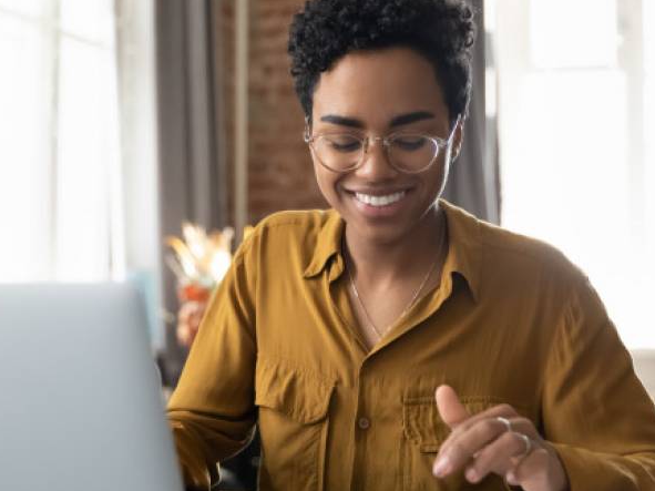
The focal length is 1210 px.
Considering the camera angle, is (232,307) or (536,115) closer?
(232,307)

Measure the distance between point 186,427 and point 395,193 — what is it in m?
0.41

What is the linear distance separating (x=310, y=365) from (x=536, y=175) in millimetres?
3531

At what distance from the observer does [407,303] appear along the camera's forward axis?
165 centimetres

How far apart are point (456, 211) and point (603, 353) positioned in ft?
0.98

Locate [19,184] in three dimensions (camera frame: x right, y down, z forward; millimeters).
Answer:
(-1035, -205, 4063)

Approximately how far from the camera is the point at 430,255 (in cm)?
169

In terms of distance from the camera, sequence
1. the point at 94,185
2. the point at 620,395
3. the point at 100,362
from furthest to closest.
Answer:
the point at 94,185 → the point at 620,395 → the point at 100,362

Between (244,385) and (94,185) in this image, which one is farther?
(94,185)

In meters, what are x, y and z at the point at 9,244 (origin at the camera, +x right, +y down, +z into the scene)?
(-1.06, 0.00, 4.02)

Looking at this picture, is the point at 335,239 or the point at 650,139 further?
the point at 650,139

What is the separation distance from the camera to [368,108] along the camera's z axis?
5.13 feet

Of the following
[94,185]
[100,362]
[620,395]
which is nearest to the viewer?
[100,362]

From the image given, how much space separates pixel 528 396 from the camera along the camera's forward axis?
1.59 m

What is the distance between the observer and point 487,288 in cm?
162

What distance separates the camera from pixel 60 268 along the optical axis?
4.33 m

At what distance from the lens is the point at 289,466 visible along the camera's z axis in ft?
5.33

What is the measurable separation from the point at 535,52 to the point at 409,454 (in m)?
3.76

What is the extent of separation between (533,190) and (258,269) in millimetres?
3432

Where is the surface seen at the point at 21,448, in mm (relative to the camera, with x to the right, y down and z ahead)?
(-255, 169, 1013)

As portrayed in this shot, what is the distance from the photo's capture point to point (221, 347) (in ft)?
5.60

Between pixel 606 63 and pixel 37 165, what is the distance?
7.63 ft

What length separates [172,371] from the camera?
4598 millimetres
